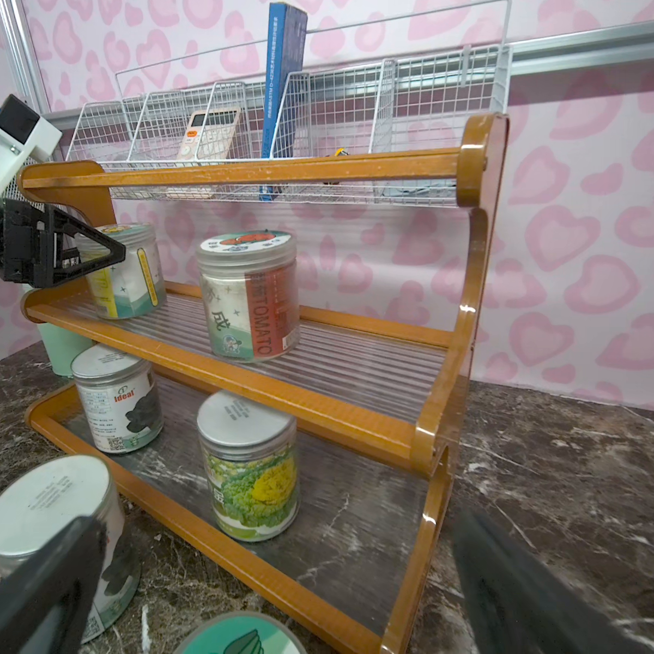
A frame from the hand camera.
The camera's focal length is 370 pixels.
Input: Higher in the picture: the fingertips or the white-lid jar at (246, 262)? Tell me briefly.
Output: In the picture, the white-lid jar at (246, 262) appears higher than the fingertips.
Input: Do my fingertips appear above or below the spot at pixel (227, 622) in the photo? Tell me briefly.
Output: In the photo, the fingertips are above the spot at pixel (227, 622).
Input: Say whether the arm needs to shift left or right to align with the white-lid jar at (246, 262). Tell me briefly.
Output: Relative to the gripper, the white-lid jar at (246, 262) is on the left.
